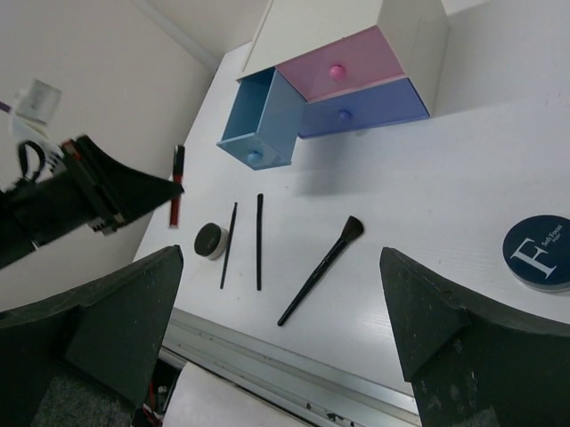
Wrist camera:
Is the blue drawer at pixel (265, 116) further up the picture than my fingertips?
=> yes
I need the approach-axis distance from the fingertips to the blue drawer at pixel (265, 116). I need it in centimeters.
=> approx. 28.8 cm
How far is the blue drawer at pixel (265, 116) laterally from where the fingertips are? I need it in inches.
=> 1.2 in to the left
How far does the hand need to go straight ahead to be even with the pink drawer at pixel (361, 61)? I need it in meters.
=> approx. 0.311 m
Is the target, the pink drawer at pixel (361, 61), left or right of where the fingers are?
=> right
